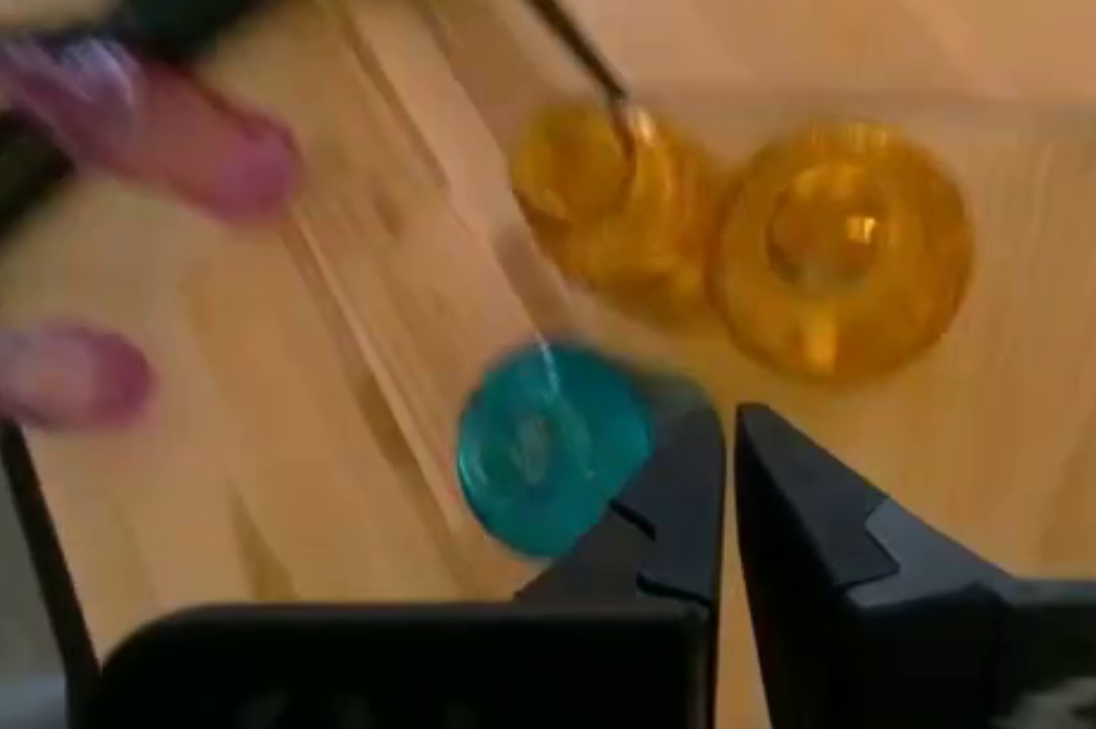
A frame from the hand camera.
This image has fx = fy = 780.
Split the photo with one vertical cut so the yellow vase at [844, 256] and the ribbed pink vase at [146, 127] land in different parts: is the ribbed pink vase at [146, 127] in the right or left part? left
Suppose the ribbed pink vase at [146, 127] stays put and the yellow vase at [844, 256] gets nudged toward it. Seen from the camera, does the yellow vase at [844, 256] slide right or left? left
